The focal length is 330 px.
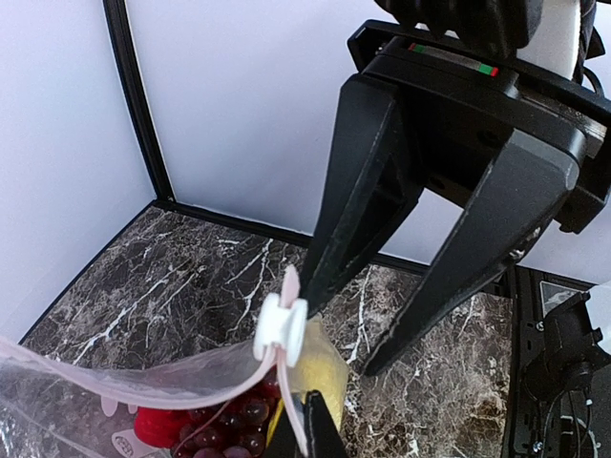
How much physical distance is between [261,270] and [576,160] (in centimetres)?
47.0

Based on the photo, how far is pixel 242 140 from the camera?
0.550 m

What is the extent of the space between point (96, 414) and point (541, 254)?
0.718m

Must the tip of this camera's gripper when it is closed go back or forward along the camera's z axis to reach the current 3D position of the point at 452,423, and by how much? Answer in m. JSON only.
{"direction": "forward", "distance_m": 0.214}

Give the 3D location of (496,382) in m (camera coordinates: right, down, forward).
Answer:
(0.255, 0.194, 0.335)

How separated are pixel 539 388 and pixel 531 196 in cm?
37.2

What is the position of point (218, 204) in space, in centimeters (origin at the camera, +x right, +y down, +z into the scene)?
(-16.9, -5.4, 68.4)

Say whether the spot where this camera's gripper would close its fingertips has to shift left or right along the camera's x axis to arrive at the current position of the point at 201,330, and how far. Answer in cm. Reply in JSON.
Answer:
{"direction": "left", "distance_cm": 13.5}

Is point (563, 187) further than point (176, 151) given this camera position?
No

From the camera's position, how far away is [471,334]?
0.393 metres

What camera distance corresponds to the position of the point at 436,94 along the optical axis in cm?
8.0

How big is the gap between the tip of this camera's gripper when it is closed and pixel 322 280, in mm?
40

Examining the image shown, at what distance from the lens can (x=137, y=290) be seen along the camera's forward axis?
1.584 ft

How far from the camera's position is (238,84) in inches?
18.96

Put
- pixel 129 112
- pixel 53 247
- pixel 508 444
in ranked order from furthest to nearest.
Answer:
pixel 129 112
pixel 53 247
pixel 508 444

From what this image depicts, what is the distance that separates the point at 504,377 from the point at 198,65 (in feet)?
2.147

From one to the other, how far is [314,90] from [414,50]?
1.251 ft

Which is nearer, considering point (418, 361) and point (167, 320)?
point (418, 361)

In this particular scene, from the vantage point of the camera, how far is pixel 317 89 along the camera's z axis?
1.443ft

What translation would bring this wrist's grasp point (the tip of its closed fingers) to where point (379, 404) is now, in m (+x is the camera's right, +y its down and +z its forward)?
(0.093, 0.149, 0.245)

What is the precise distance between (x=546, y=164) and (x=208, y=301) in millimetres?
461

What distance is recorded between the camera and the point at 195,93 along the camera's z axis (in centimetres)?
52.1

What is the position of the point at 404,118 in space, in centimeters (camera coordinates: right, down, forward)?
(3.4, -3.5, 9.6)

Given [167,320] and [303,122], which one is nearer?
[167,320]

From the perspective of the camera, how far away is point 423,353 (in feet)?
1.254

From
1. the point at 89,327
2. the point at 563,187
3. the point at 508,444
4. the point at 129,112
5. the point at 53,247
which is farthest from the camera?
the point at 129,112

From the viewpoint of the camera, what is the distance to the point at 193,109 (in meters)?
0.545
